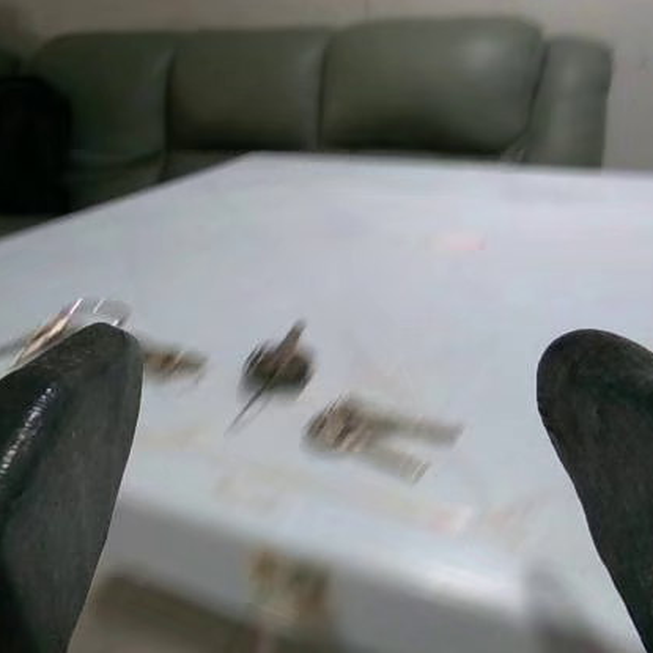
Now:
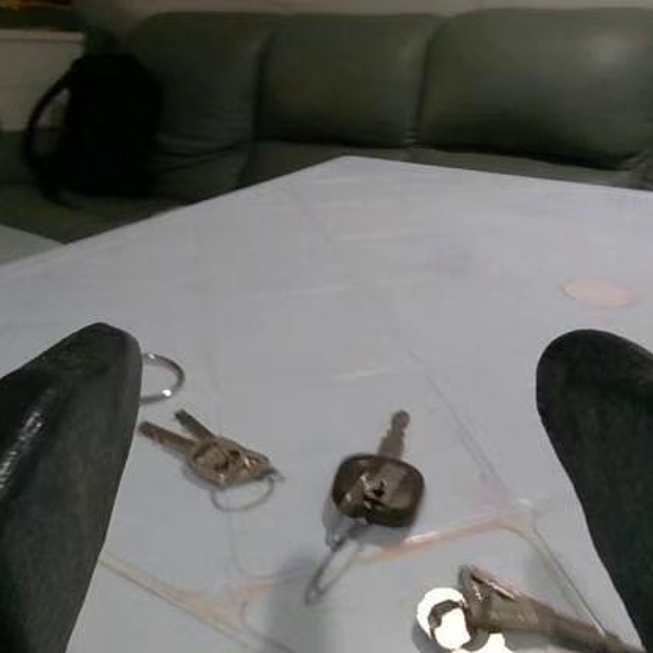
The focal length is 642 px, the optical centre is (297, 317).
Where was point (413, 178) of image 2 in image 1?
[313, 170]
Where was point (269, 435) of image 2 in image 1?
[195, 347]
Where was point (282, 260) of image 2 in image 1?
[198, 236]
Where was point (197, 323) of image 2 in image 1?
[129, 284]
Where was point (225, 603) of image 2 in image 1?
[169, 441]
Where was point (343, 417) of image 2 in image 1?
[252, 333]
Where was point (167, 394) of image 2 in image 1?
hidden
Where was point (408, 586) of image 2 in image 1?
[300, 420]
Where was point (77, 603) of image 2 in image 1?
on the gripper
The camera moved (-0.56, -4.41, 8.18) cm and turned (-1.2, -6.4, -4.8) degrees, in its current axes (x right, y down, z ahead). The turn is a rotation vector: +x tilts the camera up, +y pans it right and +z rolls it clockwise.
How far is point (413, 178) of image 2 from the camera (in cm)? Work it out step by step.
Match in image 1: (313, 170)
Lens distortion: small
With the camera's turn undone = (313, 170) rotated by (1.2, 6.4, 4.8) degrees = (399, 159)
Parallax in y = 159 - 178 = -19 px
Pixels from centre = 159 - 317 = -158 px
Depth = (focal length * move down - pixels from centre * move ahead) / parallax = (642 * (-4.41) - (-158) * 8.18) / (-19) = (-2831.22 - (-1292.44)) / (-19) = -1538.78 / (-19) = 81.0 cm
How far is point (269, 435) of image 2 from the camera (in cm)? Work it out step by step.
Match in image 1: (195, 347)
Lens distortion: small
With the camera's turn undone = (195, 347) rotated by (1.2, 6.4, 4.8) degrees = (266, 328)
Parallax in y = 328 - 435 = -107 px
Pixels from centre = 328 - 317 = 11 px
Depth = (focal length * move down - pixels from centre * move ahead) / parallax = (642 * (-4.41) - 11 * 8.18) / (-107) = (-2831.22 - 89.98) / (-107) = -2921.2 / (-107) = 27.3 cm
